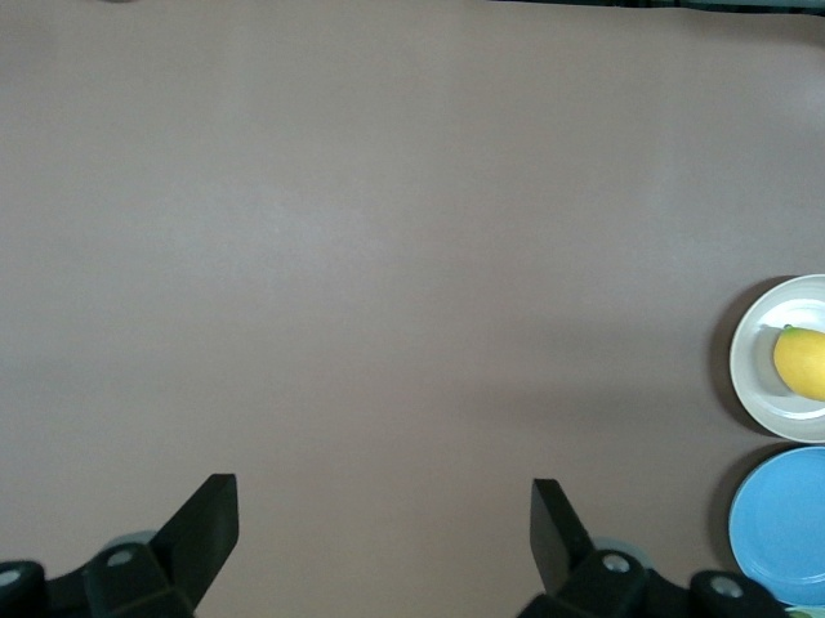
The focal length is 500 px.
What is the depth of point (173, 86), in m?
0.606
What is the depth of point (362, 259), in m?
0.610
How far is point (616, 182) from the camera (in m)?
0.596
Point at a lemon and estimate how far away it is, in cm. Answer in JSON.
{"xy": [802, 363], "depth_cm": 54.0}
